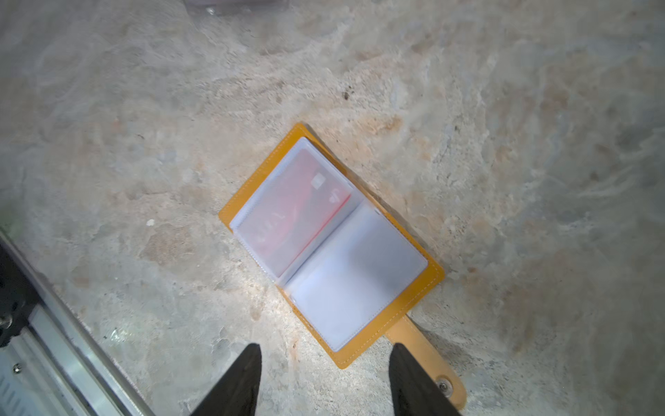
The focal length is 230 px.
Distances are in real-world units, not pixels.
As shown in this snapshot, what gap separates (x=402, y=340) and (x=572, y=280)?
0.385 feet

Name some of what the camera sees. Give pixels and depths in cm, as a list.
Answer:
- card holder [389, 326]: 17.3 cm
- metal rail [54, 324]: 25.5 cm

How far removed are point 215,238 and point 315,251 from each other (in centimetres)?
9.9

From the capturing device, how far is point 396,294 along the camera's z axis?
6.71 inches

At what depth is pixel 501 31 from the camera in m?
0.170

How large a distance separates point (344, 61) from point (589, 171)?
0.189 m

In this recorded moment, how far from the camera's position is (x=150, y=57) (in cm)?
24.4

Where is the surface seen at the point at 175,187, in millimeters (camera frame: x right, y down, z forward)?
(-143, -33, 229)

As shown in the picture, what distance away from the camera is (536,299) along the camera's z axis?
0.518 feet

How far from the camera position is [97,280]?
24.5 centimetres

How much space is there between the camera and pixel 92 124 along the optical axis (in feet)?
0.847

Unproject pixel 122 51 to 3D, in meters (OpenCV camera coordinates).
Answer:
(-0.214, -0.175, 0.253)

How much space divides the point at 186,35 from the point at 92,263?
24.2 cm

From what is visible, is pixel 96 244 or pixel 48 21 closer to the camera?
pixel 96 244

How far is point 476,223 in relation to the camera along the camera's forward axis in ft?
0.552

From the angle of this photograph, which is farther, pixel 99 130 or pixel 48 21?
pixel 48 21

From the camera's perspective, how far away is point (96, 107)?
0.258 meters

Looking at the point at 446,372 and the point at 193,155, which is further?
the point at 193,155
